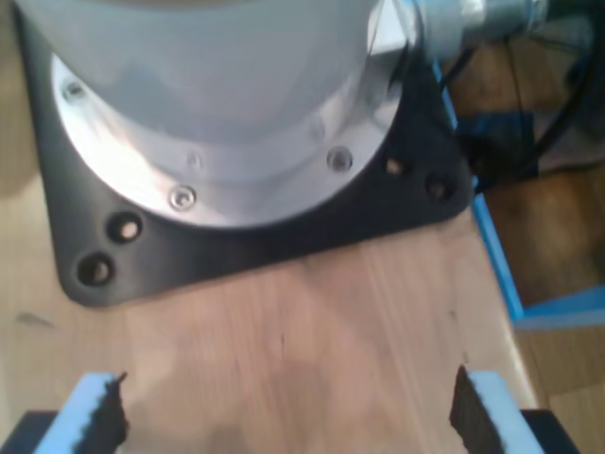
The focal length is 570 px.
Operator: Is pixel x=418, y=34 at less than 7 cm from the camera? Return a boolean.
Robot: false
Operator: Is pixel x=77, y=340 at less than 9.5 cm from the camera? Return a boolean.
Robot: false
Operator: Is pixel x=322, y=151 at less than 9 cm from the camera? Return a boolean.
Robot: false
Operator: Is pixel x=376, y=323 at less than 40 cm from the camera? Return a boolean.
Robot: true
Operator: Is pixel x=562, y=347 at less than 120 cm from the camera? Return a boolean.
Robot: true
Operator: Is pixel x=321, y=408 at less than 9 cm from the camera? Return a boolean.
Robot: false
